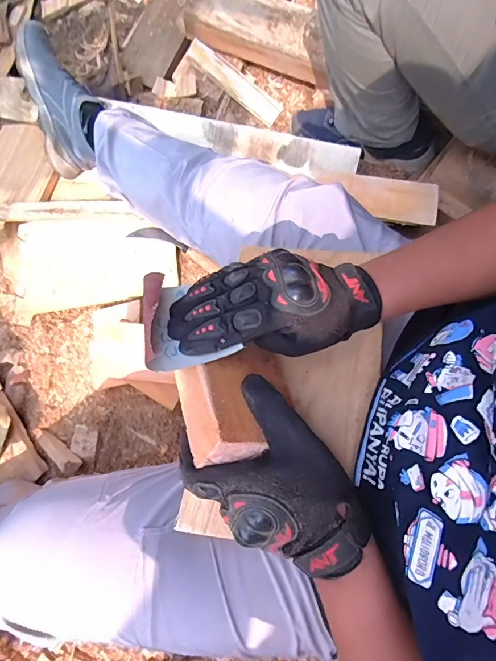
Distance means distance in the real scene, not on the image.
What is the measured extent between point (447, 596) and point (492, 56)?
0.587m

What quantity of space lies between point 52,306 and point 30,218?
0.659ft

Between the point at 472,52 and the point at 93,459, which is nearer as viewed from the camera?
the point at 472,52

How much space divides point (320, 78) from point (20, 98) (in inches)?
28.32

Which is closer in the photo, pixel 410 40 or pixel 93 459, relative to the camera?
pixel 410 40

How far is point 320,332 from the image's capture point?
0.346m

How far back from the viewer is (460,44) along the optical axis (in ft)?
1.604

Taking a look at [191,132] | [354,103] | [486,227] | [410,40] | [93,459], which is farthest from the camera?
[191,132]

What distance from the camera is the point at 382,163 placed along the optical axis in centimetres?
81.1

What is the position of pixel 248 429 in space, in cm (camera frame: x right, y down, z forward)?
(0.1, 7.7, 31.5)

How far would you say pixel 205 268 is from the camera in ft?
2.581

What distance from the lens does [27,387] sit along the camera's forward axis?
82.6 cm

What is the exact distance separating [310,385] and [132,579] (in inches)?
9.63

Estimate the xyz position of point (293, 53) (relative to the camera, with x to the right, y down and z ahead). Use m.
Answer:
(0.092, -0.560, 0.817)

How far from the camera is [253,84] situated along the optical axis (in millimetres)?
879

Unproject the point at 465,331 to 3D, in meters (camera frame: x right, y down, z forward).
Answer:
(0.188, 0.001, 0.348)

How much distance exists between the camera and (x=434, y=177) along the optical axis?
742 millimetres

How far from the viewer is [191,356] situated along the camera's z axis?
1.135 ft

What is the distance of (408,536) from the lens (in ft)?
0.905

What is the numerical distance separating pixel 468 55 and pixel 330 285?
1.273ft

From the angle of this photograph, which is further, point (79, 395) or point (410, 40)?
point (79, 395)

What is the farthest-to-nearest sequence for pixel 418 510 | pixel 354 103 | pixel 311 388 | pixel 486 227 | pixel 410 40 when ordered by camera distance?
1. pixel 354 103
2. pixel 410 40
3. pixel 311 388
4. pixel 486 227
5. pixel 418 510

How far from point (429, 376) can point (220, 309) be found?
0.184 meters
